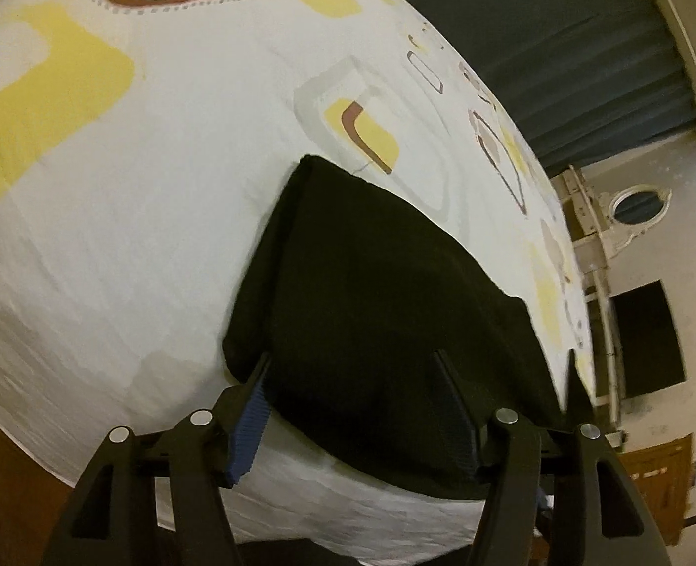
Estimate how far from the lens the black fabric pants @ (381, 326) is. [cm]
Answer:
17.3
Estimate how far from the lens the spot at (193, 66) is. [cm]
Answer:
15.7
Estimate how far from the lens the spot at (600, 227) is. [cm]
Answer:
211.1
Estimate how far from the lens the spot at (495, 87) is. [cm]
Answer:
221.4
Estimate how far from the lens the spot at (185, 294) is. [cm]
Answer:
12.6
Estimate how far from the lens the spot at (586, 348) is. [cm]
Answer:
84.9
